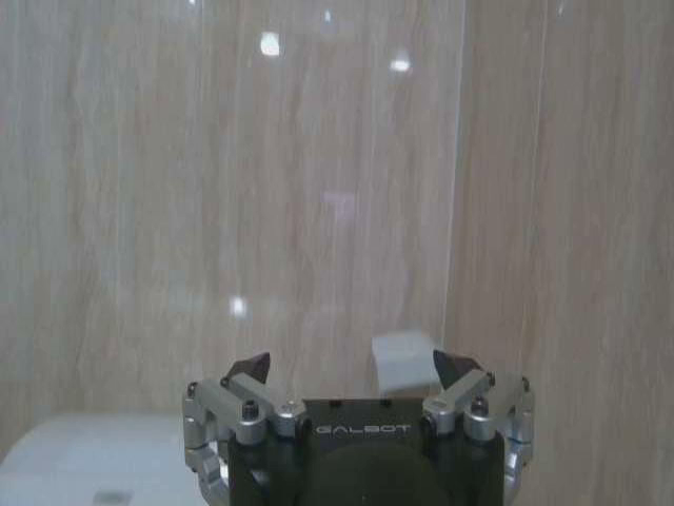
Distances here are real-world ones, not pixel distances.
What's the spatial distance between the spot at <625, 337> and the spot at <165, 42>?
About 74.7 centimeters
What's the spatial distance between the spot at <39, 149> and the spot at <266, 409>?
About 74.2 centimeters
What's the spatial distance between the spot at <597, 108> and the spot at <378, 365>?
About 36.2 centimeters
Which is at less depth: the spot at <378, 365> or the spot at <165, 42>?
The spot at <378, 365>
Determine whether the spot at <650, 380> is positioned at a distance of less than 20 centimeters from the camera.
No
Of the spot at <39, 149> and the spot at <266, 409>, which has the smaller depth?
The spot at <266, 409>
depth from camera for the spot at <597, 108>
About 32.9 centimeters
